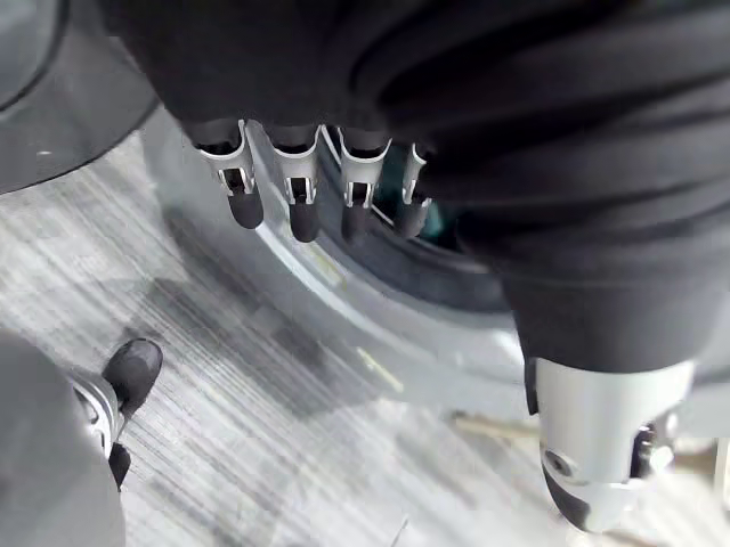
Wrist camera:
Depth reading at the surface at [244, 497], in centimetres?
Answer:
56.9 cm
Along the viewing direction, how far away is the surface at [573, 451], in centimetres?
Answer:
13.1 cm
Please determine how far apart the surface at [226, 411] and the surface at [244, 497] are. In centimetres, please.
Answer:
14.2 cm
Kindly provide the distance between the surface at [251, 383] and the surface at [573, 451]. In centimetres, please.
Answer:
55.4 cm
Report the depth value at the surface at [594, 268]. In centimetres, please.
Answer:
6.7 cm
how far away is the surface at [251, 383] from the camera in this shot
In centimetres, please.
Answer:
59.3 cm
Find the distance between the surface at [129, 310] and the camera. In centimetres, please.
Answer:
53.9 cm
